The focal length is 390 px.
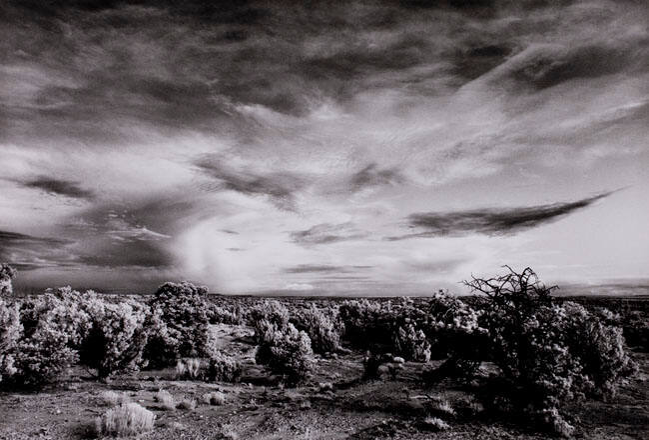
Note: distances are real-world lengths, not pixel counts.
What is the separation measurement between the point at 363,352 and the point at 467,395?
13.0 meters

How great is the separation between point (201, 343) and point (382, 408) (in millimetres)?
12920

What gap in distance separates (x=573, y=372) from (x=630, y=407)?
3612 mm

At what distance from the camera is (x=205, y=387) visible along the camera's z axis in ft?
56.8

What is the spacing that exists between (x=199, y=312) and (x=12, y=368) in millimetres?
10800

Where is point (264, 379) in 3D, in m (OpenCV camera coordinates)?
(-3.01, 7.93, 19.48)

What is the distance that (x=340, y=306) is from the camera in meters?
38.1

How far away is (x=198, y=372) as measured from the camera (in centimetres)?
1894

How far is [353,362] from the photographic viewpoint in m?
24.3

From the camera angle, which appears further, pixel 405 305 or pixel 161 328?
pixel 405 305

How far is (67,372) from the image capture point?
1603cm

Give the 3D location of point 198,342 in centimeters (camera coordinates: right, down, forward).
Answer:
(-740, 716, 2291)

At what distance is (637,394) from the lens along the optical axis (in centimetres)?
1574

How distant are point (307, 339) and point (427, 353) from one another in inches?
371

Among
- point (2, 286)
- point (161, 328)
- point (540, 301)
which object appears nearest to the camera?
point (540, 301)

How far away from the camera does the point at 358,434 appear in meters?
11.4

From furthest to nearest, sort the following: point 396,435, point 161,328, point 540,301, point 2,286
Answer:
point 2,286 > point 161,328 > point 540,301 > point 396,435

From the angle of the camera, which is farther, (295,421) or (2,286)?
(2,286)

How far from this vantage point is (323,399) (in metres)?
15.4

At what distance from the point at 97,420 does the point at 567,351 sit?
14.8 metres

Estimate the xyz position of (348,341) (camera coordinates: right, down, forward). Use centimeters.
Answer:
(201, 997, 3212)

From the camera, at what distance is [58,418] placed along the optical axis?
11.9 meters
